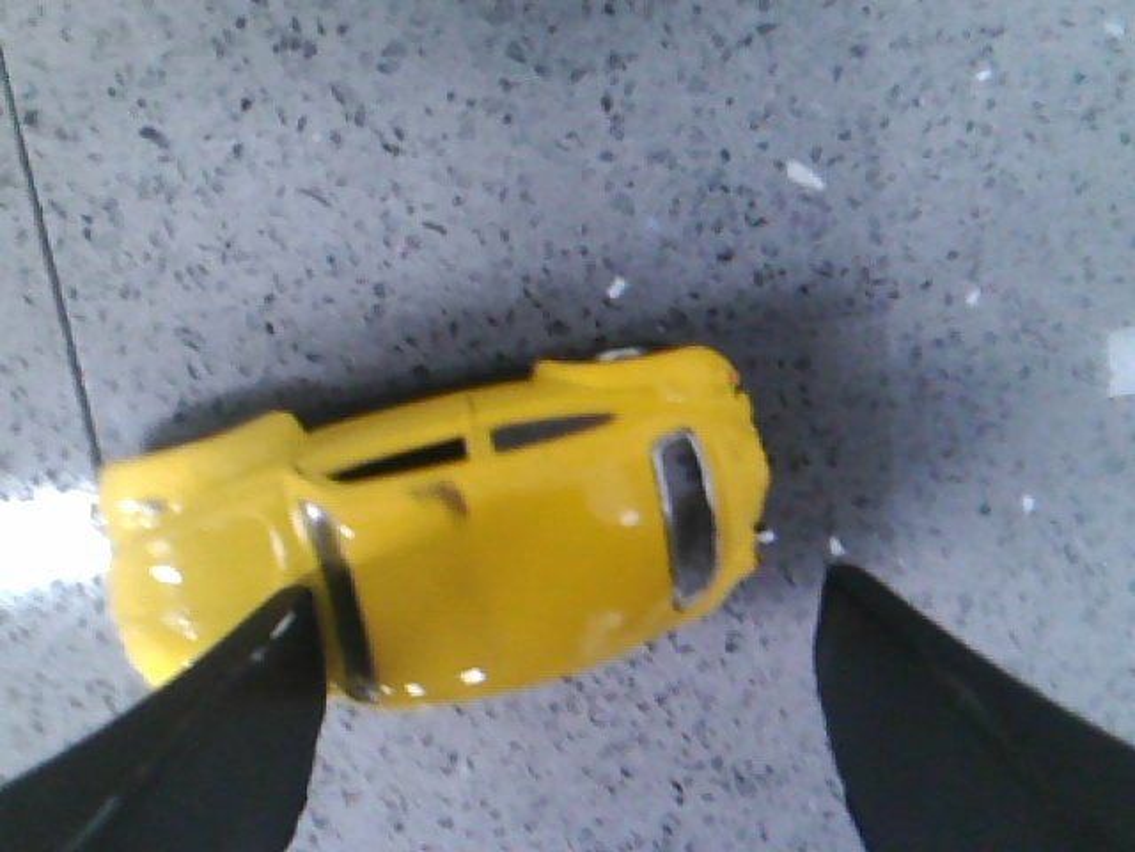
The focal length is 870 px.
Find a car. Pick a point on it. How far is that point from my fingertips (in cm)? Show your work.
Where the fingertips would meet: at (584, 645), depth ≈ 11.7 cm
Car: at (490, 540), depth ≈ 11.7 cm
Forward = object depth - fingertip depth = 11.7 - 11.7 = 0.0 cm
Right of the fingertips ≈ -1.3 cm
Down from the fingertips ≈ -1.4 cm
Distance = √(forward² + right² + down²) = √(0.0² + (-1.3)² + (-1.4)²) = 1.9 cm
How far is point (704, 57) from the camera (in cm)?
14.7
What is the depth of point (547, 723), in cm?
16.3
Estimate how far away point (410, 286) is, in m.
0.146
